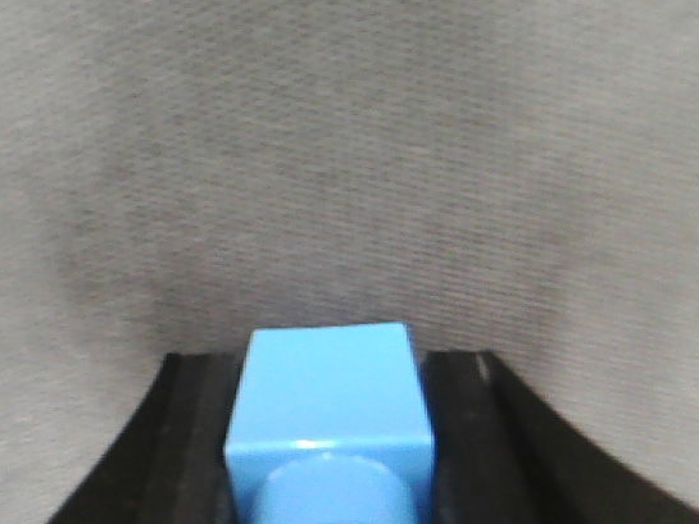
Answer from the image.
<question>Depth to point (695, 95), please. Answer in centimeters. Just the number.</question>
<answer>11.8</answer>
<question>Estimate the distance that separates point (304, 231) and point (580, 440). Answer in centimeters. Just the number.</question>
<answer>6.3</answer>
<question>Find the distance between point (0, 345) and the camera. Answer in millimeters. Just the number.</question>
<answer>131</answer>
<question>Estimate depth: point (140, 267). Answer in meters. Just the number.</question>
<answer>0.126</answer>
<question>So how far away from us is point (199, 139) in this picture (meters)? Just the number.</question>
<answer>0.117</answer>
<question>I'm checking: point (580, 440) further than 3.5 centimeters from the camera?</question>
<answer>yes</answer>
